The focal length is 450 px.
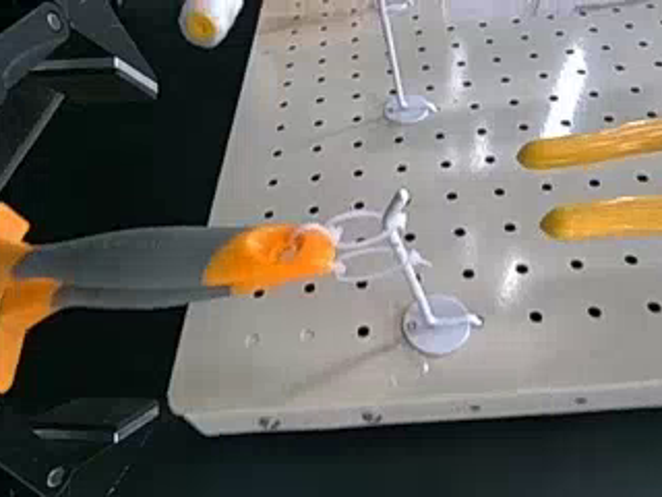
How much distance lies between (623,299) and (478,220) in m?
0.086

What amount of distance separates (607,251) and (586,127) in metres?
0.108

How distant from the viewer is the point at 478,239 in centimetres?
25.1

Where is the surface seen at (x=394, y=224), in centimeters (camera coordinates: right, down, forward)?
(2.2, -0.8, 15.2)

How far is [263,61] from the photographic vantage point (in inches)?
15.90

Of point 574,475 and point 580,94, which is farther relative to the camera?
point 580,94

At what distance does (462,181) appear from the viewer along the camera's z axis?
28.0 centimetres

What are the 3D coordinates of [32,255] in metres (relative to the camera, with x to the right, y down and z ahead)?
(-0.109, 0.003, 0.173)

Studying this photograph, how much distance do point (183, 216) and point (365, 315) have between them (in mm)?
185

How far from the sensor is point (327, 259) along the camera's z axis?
0.492 ft

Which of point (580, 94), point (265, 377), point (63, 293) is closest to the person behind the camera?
point (63, 293)

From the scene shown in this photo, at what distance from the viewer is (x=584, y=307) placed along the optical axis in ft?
0.707

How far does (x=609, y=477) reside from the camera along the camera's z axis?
19.4 cm

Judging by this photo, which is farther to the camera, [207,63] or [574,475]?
[207,63]

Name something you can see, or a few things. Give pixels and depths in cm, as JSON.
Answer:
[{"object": "paintbrush", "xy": [129, 268], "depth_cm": 16.1}, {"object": "hook", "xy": [437, 328], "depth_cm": 21.9}]

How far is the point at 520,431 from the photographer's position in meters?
0.214

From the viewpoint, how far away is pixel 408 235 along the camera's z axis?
0.863ft

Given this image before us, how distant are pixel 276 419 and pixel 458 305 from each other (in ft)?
0.346
